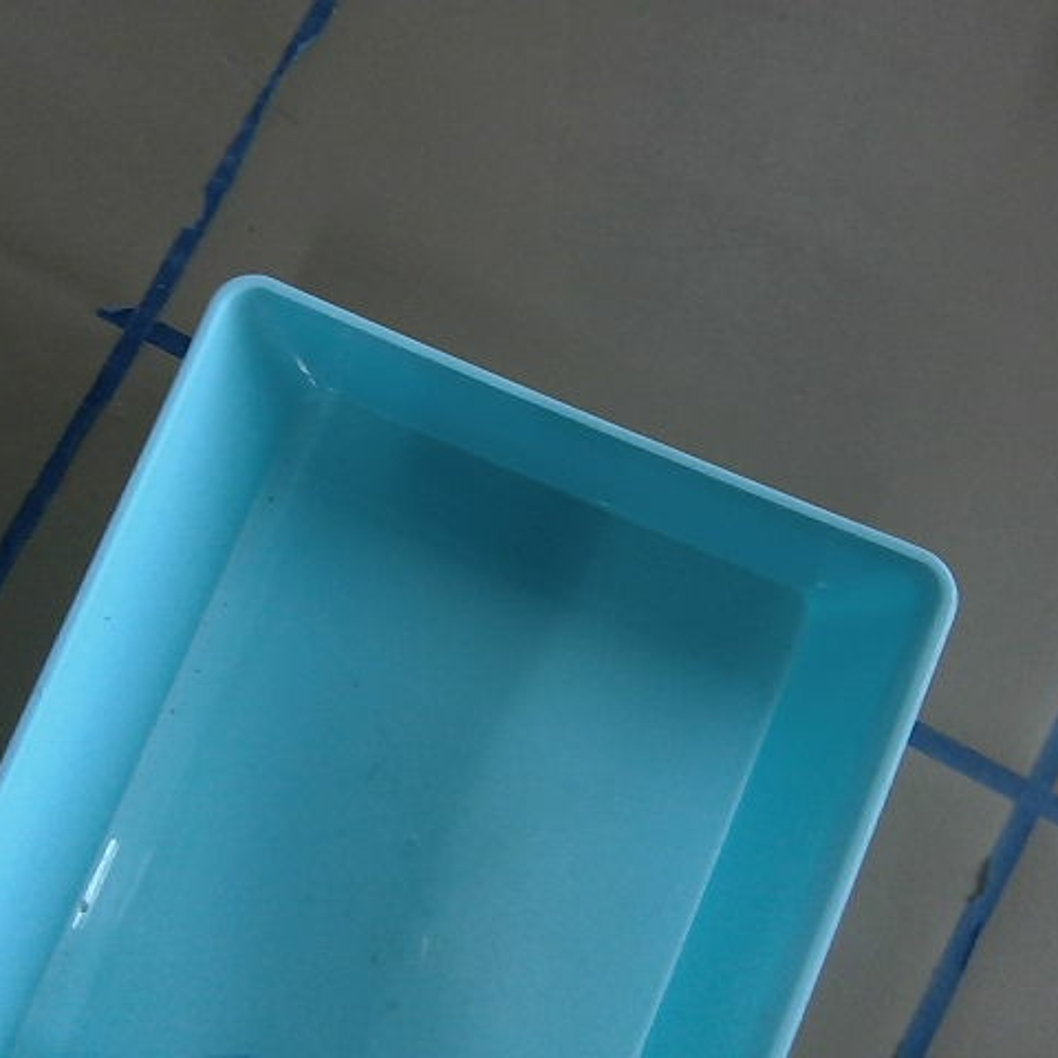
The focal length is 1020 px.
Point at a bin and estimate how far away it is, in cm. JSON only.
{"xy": [607, 483], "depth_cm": 38.0}
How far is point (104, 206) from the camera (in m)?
0.437
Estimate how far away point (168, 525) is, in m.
0.349
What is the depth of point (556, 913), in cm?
39.8
